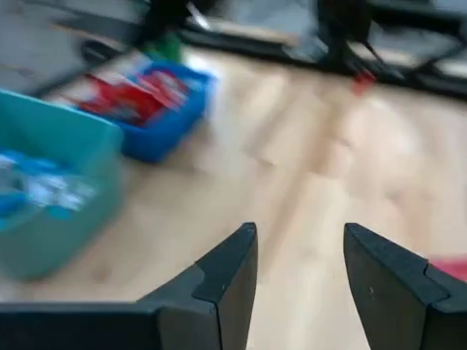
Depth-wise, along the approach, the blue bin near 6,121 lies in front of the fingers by 24.2cm.
